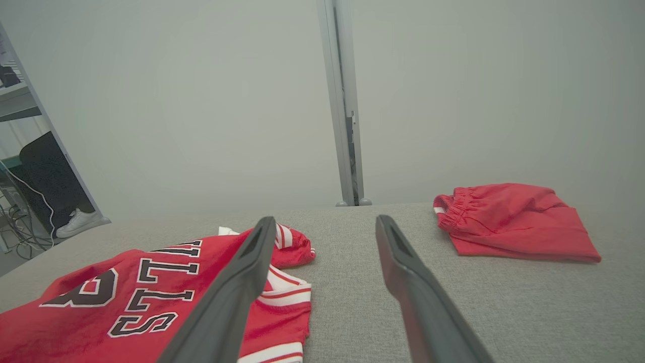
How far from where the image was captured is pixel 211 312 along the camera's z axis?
6.3cm

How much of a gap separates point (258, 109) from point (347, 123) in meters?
0.250

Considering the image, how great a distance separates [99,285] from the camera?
0.244 meters

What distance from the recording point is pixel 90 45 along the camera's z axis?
679 millimetres

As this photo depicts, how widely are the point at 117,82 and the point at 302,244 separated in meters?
0.827

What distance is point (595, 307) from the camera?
203 millimetres

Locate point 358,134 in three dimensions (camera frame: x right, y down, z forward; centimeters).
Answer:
(10.0, -18.9, 68.5)

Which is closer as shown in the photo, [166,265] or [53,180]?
[166,265]

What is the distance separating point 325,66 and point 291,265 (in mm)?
525

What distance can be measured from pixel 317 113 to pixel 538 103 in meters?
0.539

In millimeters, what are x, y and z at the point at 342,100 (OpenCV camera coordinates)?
(54, -270, 655)

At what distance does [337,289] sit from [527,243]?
0.212 metres

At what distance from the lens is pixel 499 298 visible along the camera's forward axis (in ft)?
0.749

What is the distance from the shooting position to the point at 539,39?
0.518 metres

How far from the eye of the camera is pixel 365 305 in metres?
0.242

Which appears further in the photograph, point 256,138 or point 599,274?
point 256,138

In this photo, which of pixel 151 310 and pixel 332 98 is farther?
pixel 332 98

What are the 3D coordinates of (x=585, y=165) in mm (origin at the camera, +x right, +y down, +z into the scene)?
(679, -98, 610)

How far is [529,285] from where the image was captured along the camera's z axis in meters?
0.237

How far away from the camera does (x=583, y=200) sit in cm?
64.6

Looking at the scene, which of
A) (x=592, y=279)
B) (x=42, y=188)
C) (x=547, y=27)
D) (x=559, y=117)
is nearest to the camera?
(x=592, y=279)

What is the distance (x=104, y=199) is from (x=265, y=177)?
690mm

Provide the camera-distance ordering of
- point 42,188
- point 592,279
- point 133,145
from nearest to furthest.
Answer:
point 592,279 → point 133,145 → point 42,188
